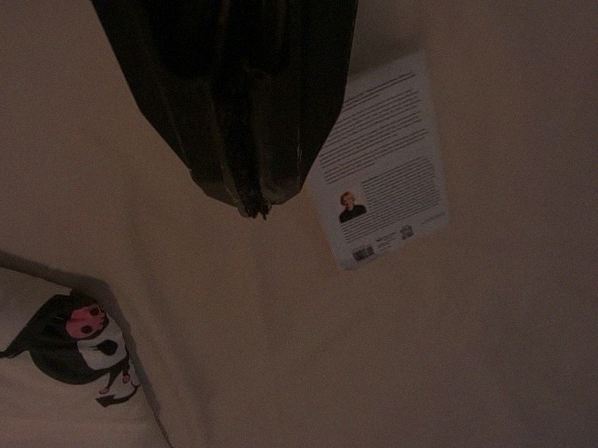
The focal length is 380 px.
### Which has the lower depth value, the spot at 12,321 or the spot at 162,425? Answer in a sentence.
That's the spot at 12,321.

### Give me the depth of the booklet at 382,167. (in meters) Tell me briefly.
About 0.378 metres from the camera.

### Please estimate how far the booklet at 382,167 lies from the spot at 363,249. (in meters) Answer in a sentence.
They're about 0.097 metres apart.

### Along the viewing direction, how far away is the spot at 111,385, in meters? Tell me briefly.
Looks like 0.420 metres.

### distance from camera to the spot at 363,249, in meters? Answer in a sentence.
It's 0.420 metres away.

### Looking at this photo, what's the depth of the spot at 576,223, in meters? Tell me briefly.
Somewhere near 0.452 metres.

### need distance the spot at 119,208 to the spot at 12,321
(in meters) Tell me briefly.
approx 0.134 metres

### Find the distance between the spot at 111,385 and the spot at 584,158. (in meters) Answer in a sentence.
They're about 0.588 metres apart.

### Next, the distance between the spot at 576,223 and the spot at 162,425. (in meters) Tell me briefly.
Around 0.613 metres, point to point.

